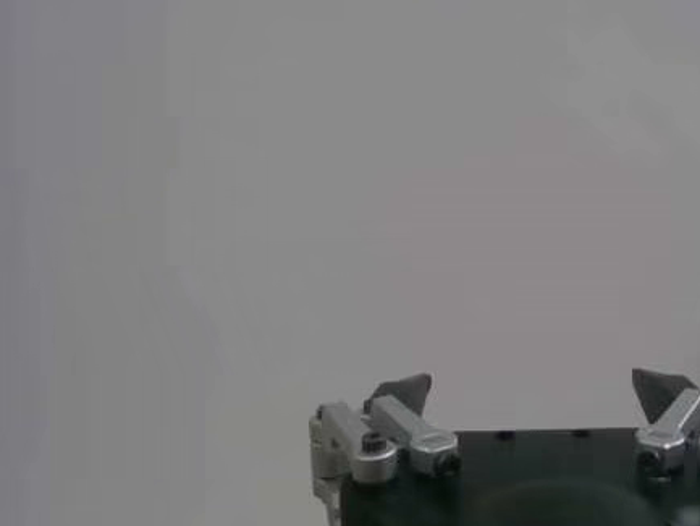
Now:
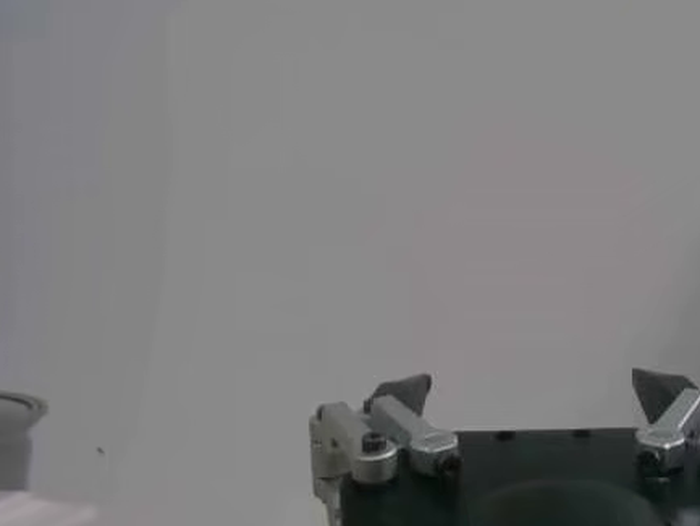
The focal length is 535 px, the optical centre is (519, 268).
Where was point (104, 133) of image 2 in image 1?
[167, 254]
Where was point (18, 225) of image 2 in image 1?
[100, 348]
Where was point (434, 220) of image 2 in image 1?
[473, 302]
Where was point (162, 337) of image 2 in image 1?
[233, 438]
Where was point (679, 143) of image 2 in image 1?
out of view
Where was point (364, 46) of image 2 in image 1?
[394, 144]
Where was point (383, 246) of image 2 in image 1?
[429, 331]
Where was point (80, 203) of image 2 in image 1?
[150, 321]
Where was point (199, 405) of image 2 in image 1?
[272, 499]
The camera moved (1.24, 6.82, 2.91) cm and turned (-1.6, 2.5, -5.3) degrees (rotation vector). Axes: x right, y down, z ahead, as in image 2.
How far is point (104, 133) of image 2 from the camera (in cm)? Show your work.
Match in image 1: (167, 254)
Lens distortion: small
Without the rotation = (167, 254) rotated by (1.6, -2.5, 5.3) degrees = (135, 204)
Shift in y = 204 - 133 = 71 px
Pixels from centre = 204 - 268 = -64 px
Depth = (focal length * move down - pixels from centre * move ahead) / shift = (535 * 6.82 - (-64) * 2.91) / 71 = (3648.7 - (-186.24)) / 71 = 3834.94 / 71 = 54.0 cm
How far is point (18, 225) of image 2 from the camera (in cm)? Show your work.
Match in image 1: (100, 348)
Lens distortion: small
Without the rotation = (100, 348) rotated by (1.6, -2.5, 5.3) degrees = (57, 294)
Shift in y = 294 - 225 = 69 px
Pixels from centre = 294 - 268 = 26 px
Depth = (focal length * move down - pixels from centre * move ahead) / shift = (535 * 6.82 - 26 * 2.91) / 69 = (3648.7 - 75.66) / 69 = 3573.04 / 69 = 51.8 cm
